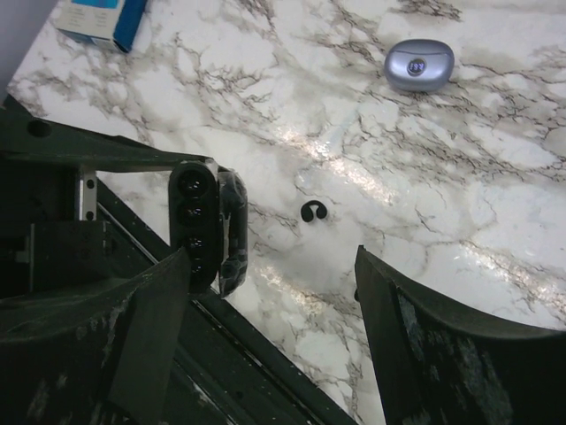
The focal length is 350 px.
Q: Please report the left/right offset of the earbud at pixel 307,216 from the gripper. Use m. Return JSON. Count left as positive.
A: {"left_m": -0.030}
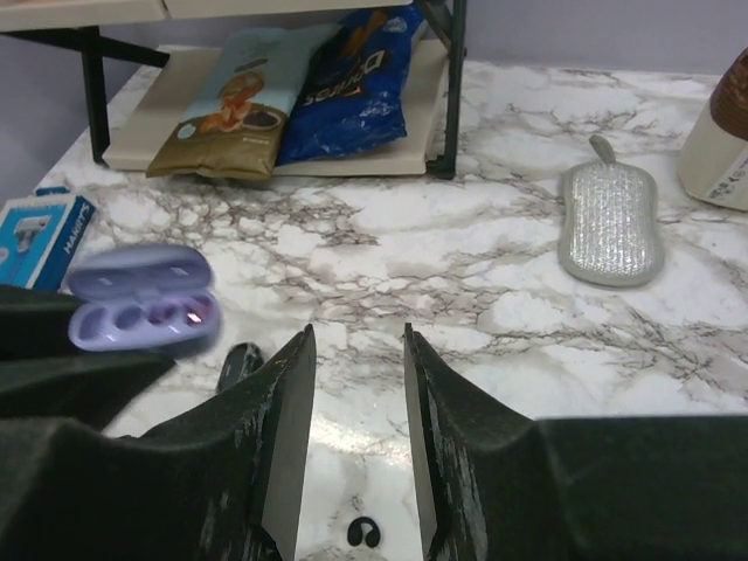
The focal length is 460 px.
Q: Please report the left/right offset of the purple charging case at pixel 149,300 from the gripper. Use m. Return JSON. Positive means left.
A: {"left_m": 0.099}
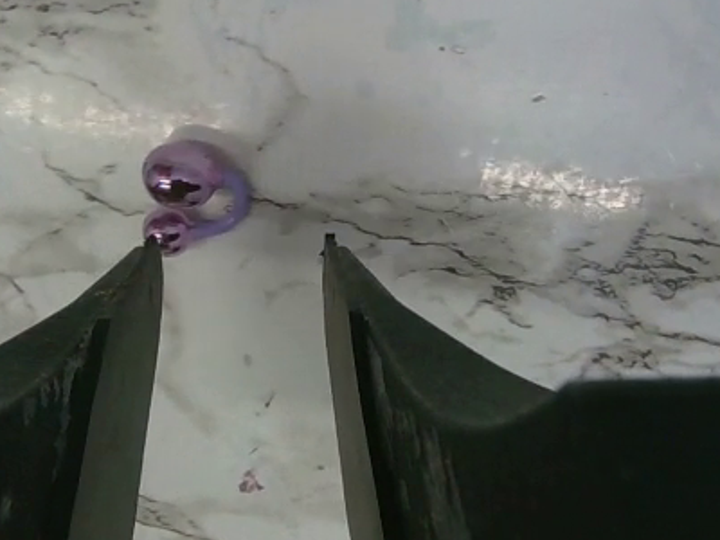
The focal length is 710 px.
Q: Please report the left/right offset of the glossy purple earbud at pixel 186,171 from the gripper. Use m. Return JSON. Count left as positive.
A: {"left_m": 0.014}
